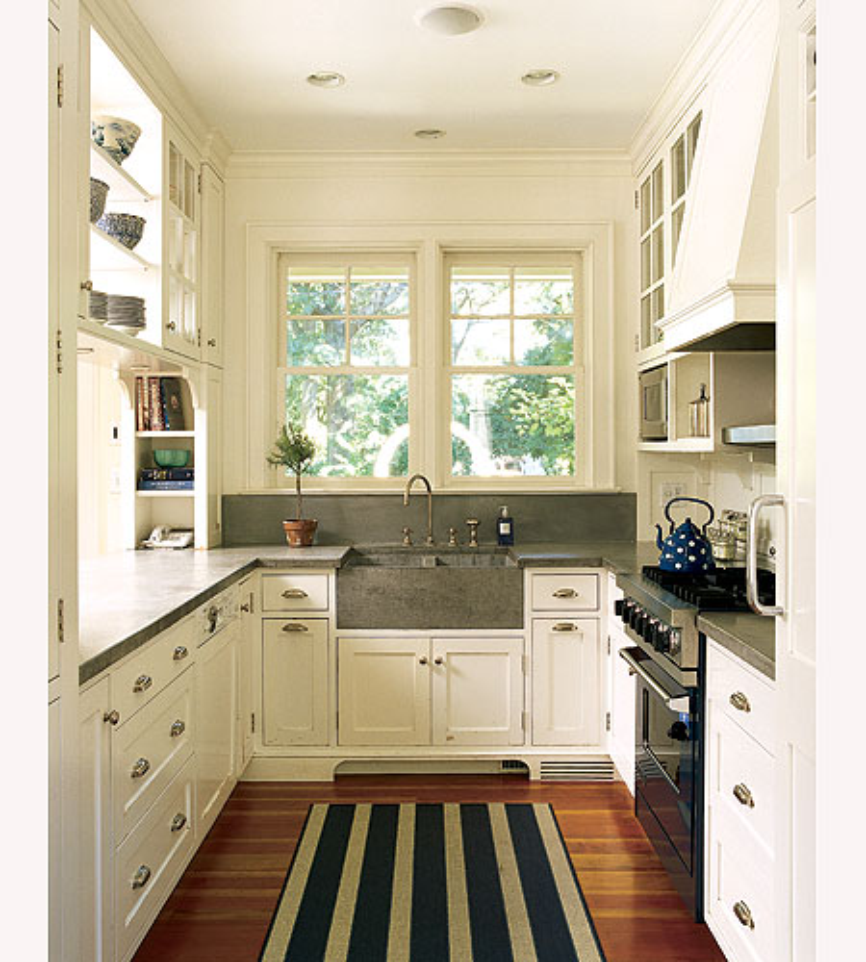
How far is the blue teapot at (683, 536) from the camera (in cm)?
297.3
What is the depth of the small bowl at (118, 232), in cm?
314.3
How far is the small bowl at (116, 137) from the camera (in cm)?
303.1
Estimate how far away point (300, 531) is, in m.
4.180
